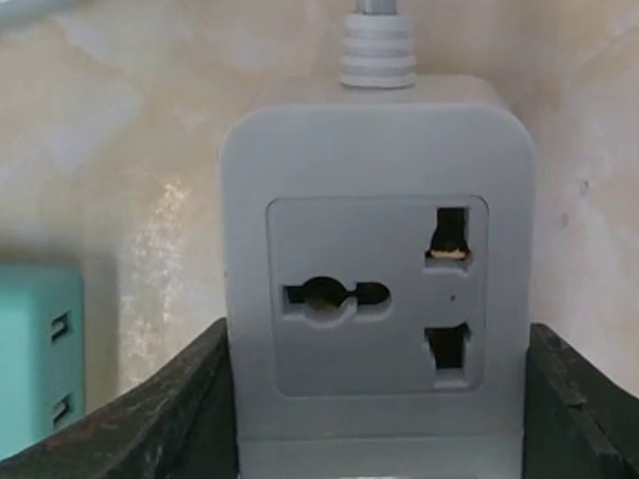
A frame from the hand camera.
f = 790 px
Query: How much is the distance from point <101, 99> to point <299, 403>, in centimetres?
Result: ~8.8 centimetres
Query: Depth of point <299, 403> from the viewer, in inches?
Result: Roughly 5.0 inches.
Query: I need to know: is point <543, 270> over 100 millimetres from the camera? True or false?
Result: True
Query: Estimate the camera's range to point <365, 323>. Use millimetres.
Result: Around 123 millimetres.
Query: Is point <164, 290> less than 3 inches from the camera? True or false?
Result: False
